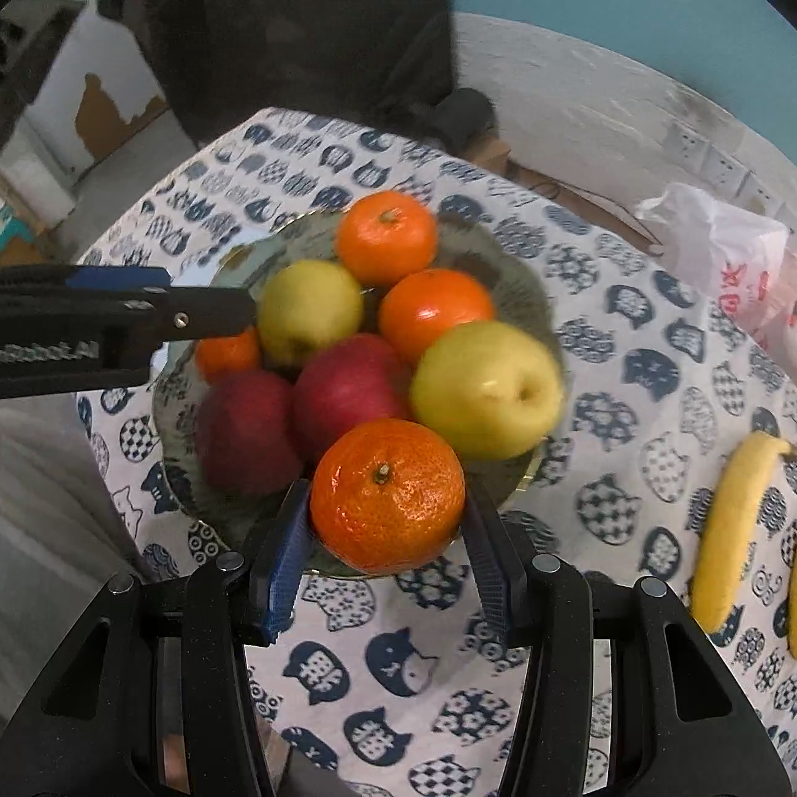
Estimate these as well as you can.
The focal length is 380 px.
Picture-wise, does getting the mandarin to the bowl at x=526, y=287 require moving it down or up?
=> up
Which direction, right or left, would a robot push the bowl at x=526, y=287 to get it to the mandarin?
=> left
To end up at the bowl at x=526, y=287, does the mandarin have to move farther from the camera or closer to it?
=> farther
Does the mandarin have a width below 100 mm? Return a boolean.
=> true
